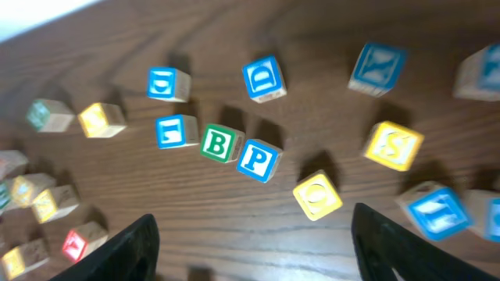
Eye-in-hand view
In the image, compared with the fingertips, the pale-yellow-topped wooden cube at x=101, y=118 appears higher.
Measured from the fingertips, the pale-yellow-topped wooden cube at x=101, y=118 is 10 inches away.
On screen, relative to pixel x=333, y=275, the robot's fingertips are higher.
